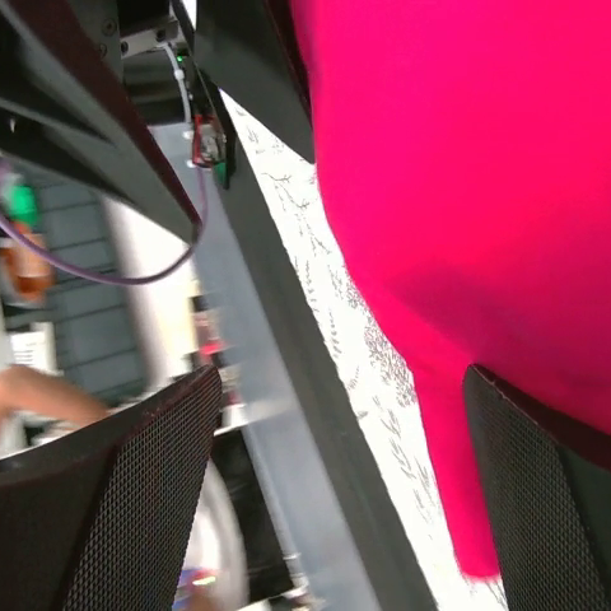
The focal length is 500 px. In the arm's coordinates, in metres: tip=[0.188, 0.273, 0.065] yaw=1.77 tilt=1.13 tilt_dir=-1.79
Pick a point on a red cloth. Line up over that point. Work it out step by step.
Red cloth: pixel (536, 162)
Spot straight below the gripper: (418, 352)
Offset right in the image ≈ 0.032 m
Offset up in the image ≈ 0.065 m
Image right, in the arm's axes = (cos(yaw), sin(yaw)) = (cos(1.77), sin(1.77)) = (-0.198, 0.980)
Image up, in the arm's axes = (-sin(yaw), cos(yaw)) = (-0.980, -0.198)
Move = offset right × image right + offset up × image up = 0.032 × (-0.198, 0.980) + 0.065 × (-0.980, -0.198) = (-0.070, 0.018) m
New position = tip + move = (0.188, 0.273) + (-0.070, 0.018) = (0.118, 0.291) m
Distance to move = √((-0.070)² + 0.018²) = 0.072 m
Already lined up (within 0.02 m)? 0.072 ≥ 0.02, so no
